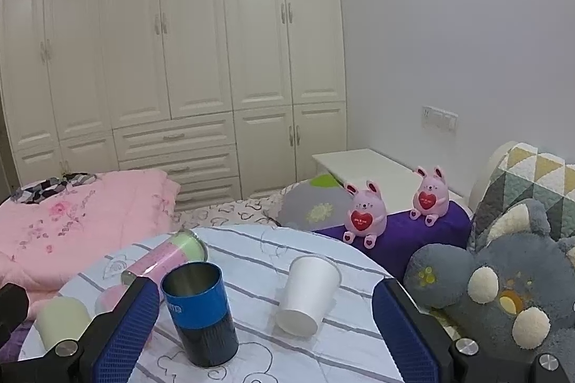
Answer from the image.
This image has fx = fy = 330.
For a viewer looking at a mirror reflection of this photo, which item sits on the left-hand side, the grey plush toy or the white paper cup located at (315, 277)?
the grey plush toy
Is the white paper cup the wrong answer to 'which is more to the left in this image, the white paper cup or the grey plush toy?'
no
